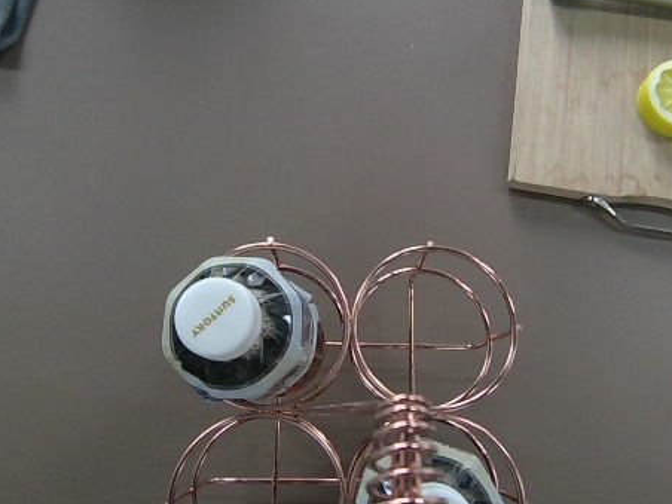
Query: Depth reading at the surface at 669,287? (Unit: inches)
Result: 21 inches.
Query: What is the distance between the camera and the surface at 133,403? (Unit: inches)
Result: 19 inches.
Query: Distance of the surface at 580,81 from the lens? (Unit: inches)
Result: 22 inches.
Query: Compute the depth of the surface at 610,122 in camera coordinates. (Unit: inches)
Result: 21 inches.
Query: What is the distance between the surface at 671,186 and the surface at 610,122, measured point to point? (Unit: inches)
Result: 3 inches.
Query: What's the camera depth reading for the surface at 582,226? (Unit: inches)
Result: 21 inches.
